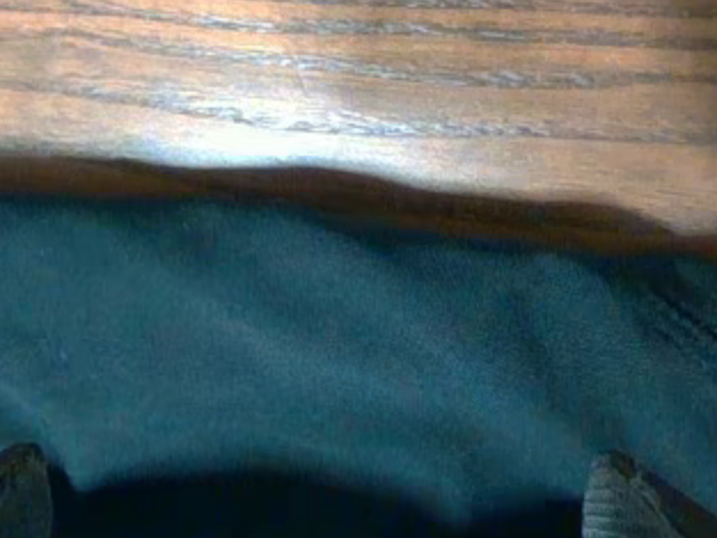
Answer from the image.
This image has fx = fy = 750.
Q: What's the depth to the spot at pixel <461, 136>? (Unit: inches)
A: 5.7 inches
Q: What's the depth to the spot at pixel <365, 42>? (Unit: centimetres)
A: 14.1 centimetres
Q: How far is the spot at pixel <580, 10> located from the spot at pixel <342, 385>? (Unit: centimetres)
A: 8.8 centimetres
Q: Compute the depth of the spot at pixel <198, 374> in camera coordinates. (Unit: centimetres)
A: 16.7 centimetres
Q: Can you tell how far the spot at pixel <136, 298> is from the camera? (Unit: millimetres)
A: 162 millimetres
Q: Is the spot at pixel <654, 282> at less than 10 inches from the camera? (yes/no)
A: yes
